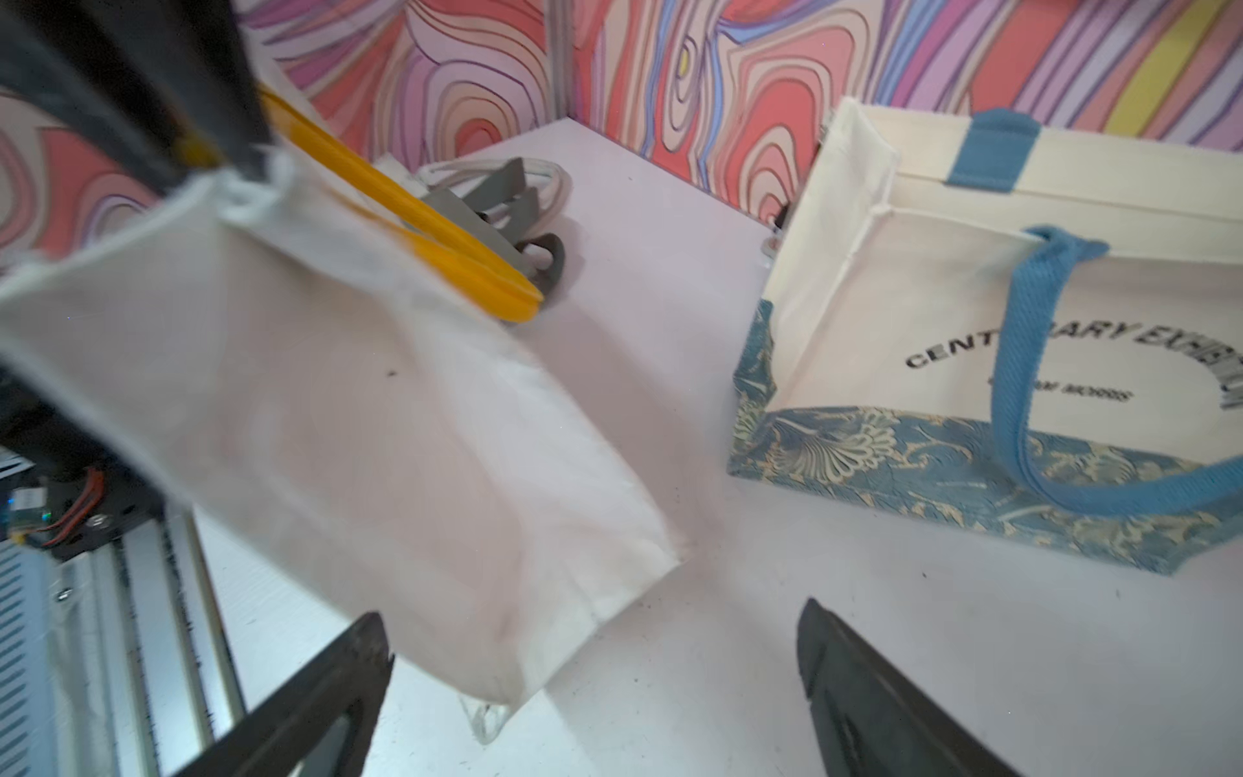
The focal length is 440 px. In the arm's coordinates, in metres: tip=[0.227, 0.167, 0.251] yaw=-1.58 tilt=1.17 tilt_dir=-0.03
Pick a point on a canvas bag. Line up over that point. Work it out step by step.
Canvas bag: pixel (874, 403)
Going straight down, the gripper lands at: (586, 733)
Gap right in the picture ≈ 0.197 m
Gap up in the picture ≈ 0.171 m
Picture right, in the arm's axes = (cos(yaw), sin(yaw)) = (cos(-1.58), sin(-1.58)) = (-0.009, -1.000)
Picture up, in the arm's axes = (-sin(yaw), cos(yaw)) = (1.000, -0.009)
Move = gap right × picture right + gap up × picture up = 0.197 × (-0.009, -1.000) + 0.171 × (1.000, -0.009) = (0.169, -0.199) m
New position = tip + move = (0.227, 0.167) + (0.169, -0.199) = (0.396, -0.032) m
Length of the move = √(0.169² + (-0.199)²) = 0.261 m
Already lined up (within 0.02 m)? 0.261 ≥ 0.02, so no
